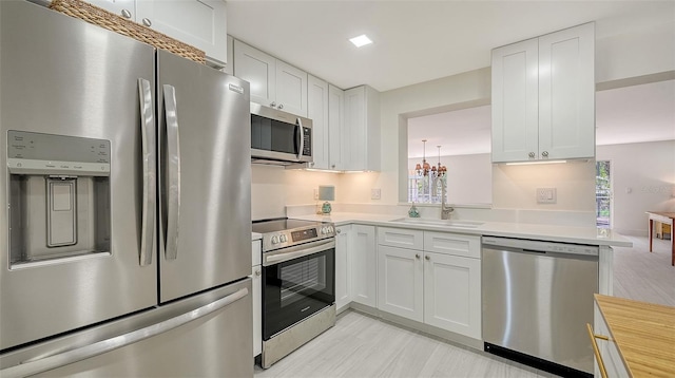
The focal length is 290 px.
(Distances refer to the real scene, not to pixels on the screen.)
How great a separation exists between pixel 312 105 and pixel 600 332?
2.54 m

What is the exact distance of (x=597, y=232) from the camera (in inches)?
77.7

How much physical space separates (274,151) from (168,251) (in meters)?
1.29

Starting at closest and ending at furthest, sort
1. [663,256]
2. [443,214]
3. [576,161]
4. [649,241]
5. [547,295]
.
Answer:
[547,295], [576,161], [443,214], [663,256], [649,241]

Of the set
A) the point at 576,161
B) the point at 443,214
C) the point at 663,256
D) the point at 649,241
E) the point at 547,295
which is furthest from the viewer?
the point at 649,241

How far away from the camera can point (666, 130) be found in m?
5.89

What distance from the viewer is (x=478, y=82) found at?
2742 millimetres

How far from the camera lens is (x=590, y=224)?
228 centimetres

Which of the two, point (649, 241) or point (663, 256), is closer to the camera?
point (663, 256)

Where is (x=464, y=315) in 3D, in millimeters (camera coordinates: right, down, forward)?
(980, 972, 2203)

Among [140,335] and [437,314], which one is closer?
[140,335]

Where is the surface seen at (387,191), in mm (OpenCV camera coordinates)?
(582, 31, 3316)

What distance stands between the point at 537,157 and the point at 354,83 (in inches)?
73.2

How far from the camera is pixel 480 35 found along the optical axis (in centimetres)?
212

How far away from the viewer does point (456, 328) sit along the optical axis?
2.24m

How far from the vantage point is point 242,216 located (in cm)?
148

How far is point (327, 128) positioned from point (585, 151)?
214cm

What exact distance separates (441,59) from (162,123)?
2286 millimetres

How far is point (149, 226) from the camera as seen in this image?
1.06 metres

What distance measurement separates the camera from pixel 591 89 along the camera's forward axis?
200 cm

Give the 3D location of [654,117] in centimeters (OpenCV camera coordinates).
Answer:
(528, -119, 476)

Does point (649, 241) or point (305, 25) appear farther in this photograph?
point (649, 241)

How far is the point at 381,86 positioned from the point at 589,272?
2.42 meters
